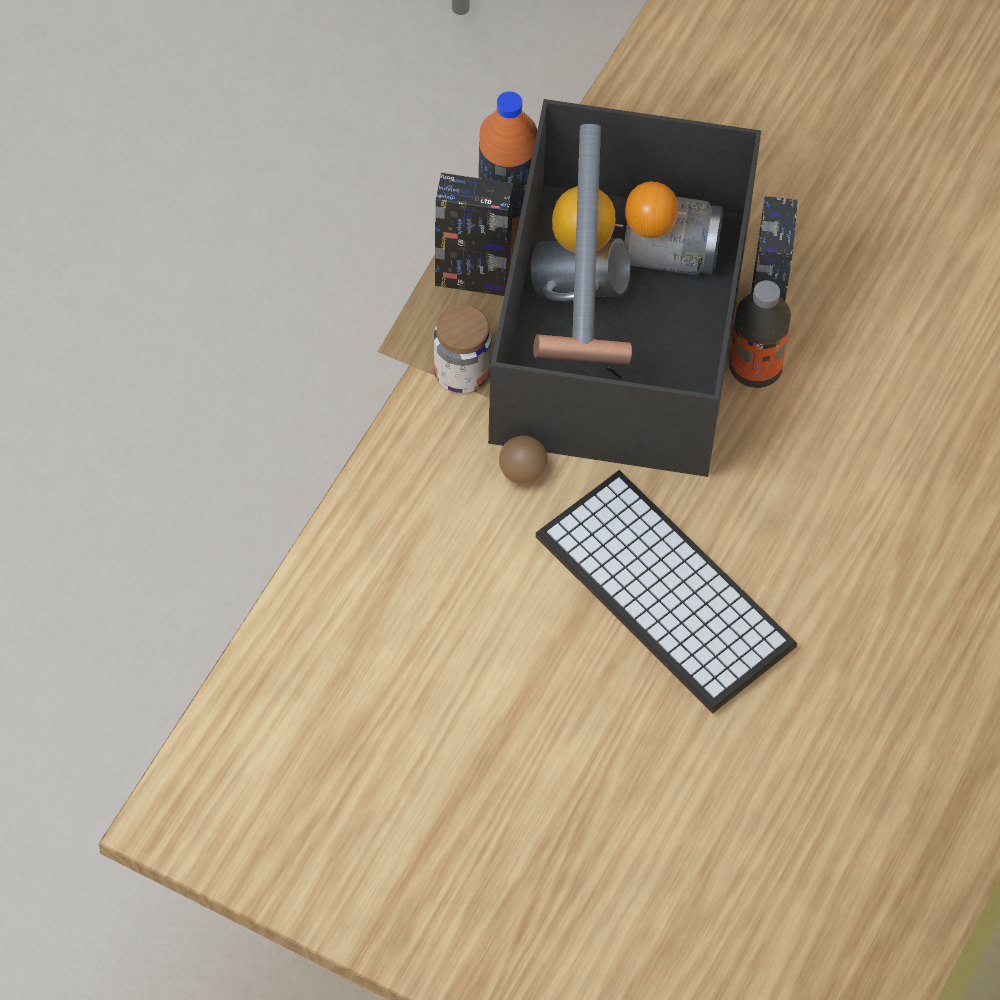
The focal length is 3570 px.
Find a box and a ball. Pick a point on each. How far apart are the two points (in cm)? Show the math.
Box: pixel (473, 233), depth ≈ 418.8 cm
Ball: pixel (523, 459), depth ≈ 411.4 cm
Offset in the image plane ≈ 27.2 cm
Depth offset = 418.8 - 411.4 = 7.4 cm
Straight-line distance = √(offset in the image plane² + depth offset²) = √(27.2² + 7.4²) = 28.2 cm
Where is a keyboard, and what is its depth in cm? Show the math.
Pixel: (666, 591)
Edges: (577, 501), (755, 679)
Apparent size = √((755 - 577)² + (679 - 501)²) = 252 px
Physical size ≈ 30.1 cm
Depth = focal length · physical size / apparent size = 3570 · 30.1 / 252 = 426.4 cm
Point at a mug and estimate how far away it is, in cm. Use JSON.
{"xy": [561, 270], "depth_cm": 422.2}
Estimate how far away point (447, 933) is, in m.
3.871
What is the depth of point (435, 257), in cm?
424.4
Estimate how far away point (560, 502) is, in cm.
414.7
